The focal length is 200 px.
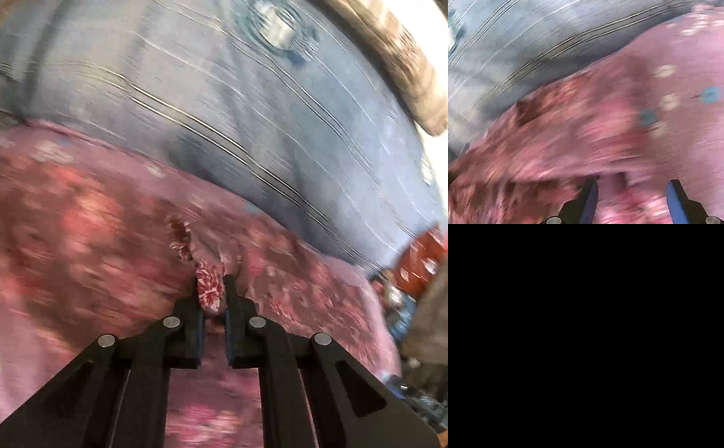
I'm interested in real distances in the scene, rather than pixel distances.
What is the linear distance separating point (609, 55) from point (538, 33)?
0.15 meters

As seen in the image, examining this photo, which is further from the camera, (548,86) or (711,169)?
(548,86)

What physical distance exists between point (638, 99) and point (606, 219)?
0.14m

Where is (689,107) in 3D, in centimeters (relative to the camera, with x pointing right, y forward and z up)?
(11.0, 19.4, 0.6)

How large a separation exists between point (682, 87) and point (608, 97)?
0.09m

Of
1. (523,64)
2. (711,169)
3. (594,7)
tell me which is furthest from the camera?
(523,64)

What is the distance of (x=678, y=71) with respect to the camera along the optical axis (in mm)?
233

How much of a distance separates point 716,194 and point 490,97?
1.649 feet

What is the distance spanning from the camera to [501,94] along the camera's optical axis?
0.46 m

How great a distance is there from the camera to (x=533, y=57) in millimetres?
403

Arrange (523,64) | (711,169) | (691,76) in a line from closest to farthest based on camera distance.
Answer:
(711,169), (691,76), (523,64)

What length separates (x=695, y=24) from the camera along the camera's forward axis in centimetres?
26.9

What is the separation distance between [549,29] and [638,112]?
0.26m

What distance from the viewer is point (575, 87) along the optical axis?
32.3 centimetres

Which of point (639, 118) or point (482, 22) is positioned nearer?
point (639, 118)

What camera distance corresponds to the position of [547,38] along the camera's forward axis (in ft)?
1.24

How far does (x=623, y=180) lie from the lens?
0.572 feet

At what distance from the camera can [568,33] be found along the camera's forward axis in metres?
0.37

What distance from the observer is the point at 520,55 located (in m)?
0.41

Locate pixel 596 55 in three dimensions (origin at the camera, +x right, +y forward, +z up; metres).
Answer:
(0.018, 0.380, 0.109)

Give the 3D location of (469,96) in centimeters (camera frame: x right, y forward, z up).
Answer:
(-32.4, 48.0, 4.7)

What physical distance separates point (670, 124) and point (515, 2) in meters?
0.37
